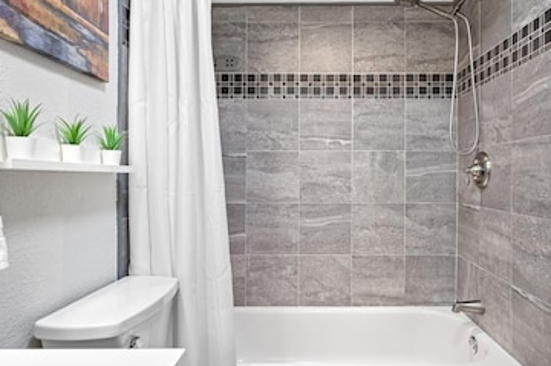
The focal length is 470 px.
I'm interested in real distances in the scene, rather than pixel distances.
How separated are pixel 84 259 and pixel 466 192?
195cm

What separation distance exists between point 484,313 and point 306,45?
1746 mm

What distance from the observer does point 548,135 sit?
167cm

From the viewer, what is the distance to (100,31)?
158 centimetres

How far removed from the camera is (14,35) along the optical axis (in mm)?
1141

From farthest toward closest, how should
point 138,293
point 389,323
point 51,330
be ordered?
point 389,323, point 138,293, point 51,330

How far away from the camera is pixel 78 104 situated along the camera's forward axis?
1486 mm

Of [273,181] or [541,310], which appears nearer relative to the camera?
[541,310]

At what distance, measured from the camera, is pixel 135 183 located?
178 centimetres

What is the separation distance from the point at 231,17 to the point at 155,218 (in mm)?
1507

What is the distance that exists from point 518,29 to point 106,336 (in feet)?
6.30

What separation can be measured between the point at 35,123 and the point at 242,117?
1600 millimetres

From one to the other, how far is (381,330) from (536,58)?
1616 millimetres

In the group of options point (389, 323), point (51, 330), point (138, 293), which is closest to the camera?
point (51, 330)

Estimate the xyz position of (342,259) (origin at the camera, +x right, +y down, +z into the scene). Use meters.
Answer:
(0.39, 0.45, 2.72)

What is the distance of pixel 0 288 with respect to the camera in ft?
3.65

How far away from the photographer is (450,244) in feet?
8.82

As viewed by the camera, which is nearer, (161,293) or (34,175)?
(34,175)

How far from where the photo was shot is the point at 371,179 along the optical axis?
271 cm

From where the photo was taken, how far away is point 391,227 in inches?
107

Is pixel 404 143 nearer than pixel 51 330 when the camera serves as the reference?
No

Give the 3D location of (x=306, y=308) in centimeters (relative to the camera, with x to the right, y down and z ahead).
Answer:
(19, 72, 269)

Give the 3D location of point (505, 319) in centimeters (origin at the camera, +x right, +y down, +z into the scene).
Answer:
(103, 61, 203)
